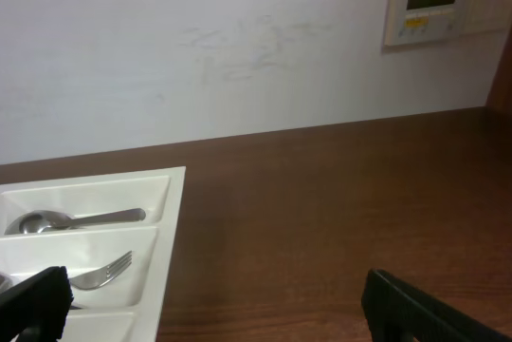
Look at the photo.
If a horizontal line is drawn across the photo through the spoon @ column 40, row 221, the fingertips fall below it.
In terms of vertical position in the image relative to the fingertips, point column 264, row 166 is further up.
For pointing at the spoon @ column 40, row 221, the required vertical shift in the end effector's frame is down.
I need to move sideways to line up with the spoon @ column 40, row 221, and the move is 229 millimetres to the left.
